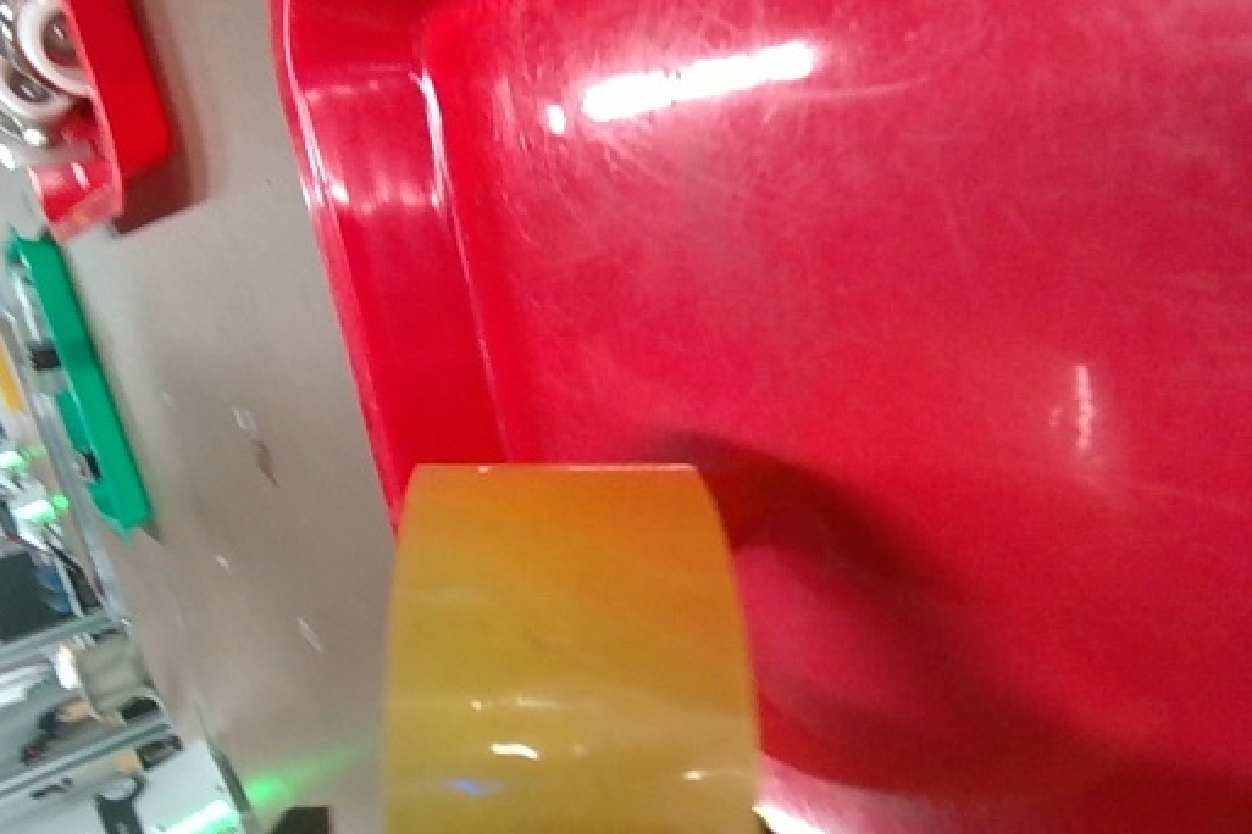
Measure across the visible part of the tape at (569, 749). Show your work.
True size ≈ 4.8 cm
Edges: (386, 779), (755, 779)
Apparent size = 755 - 386 = 369 px
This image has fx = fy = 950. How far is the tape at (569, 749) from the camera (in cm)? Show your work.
Distance from the camera = focal length * true size / apparent size = 950 * 4.8 / 369 = 12.4 cm
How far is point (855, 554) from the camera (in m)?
0.163
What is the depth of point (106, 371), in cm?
91.6
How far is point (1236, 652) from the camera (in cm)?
11.5
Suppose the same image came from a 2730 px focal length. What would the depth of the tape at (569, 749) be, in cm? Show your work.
Distance from the camera = focal length * true size / apparent size = 2730 * 4.8 / 369 = 35.5 cm
